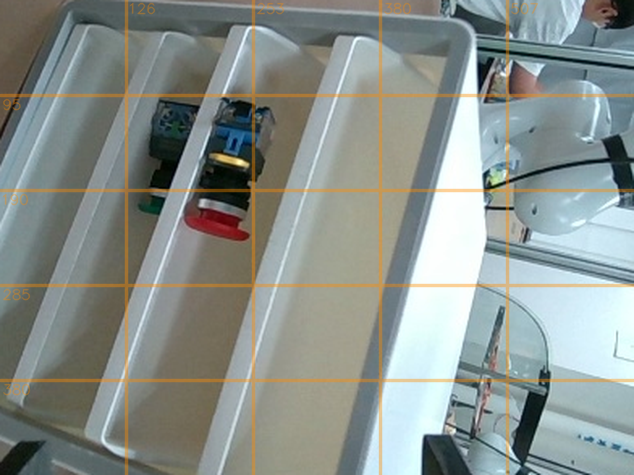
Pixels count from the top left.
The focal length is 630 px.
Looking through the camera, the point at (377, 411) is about 11.4 inches away.
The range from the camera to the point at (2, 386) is 14.6 inches.
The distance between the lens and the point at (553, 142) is 34.4 inches.
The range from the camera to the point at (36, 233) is 16.4 inches.
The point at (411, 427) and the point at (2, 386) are 9.9 inches apart.
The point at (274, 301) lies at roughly 12.5 inches from the camera.
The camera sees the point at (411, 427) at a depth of 15.7 inches.
